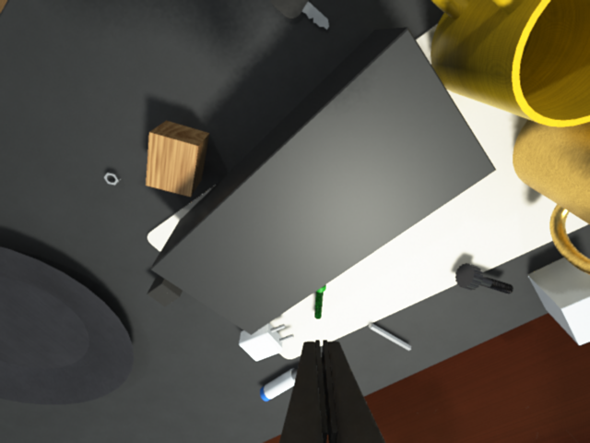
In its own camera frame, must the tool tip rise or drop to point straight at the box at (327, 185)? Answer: Up
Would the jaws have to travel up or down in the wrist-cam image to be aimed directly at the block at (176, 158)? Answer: Up
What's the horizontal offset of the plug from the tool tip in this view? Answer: 1.7 inches left
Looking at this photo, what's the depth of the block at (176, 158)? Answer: Roughly 8.4 inches
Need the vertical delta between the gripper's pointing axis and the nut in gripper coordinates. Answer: 0.1 inches up
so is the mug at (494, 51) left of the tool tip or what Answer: Nope
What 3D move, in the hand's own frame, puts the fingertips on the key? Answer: 0.3 inches left, 4.7 inches up, 6.3 inches forward
